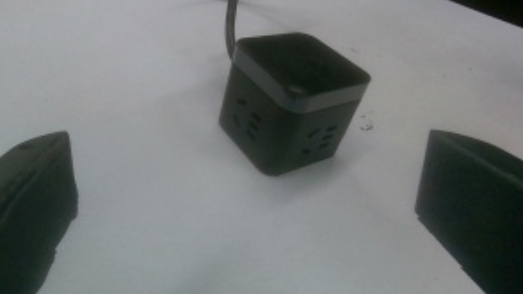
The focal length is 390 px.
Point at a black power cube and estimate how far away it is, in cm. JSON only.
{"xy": [296, 86], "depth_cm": 18.8}
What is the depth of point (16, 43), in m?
0.28
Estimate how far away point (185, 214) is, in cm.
18.8
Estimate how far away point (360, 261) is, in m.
0.18
